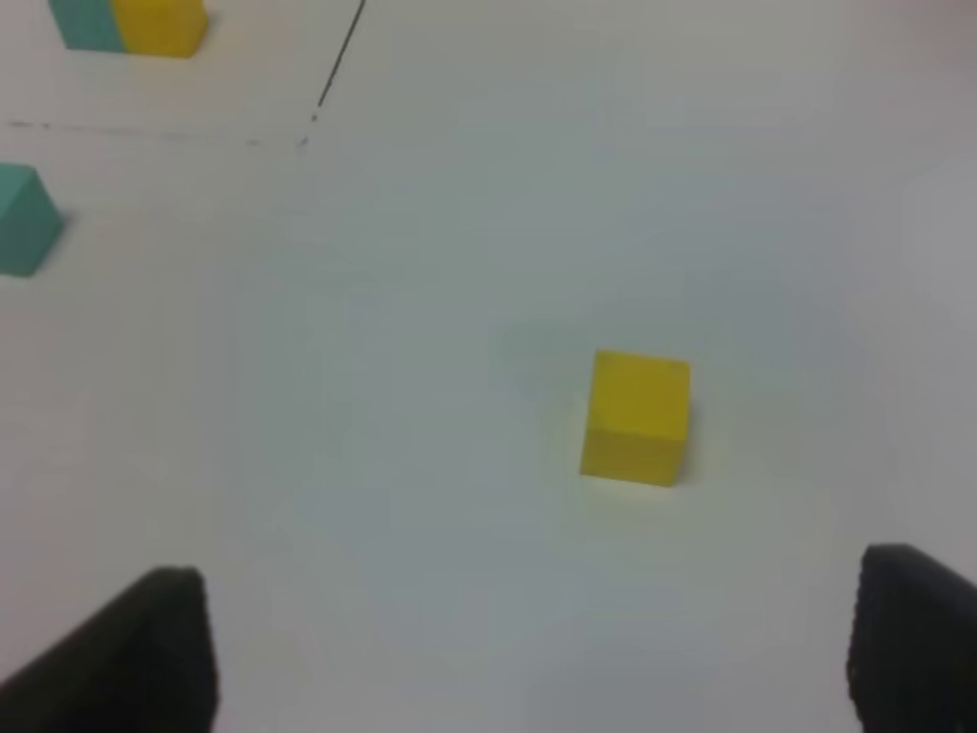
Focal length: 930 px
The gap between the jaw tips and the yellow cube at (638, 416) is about 10 in.
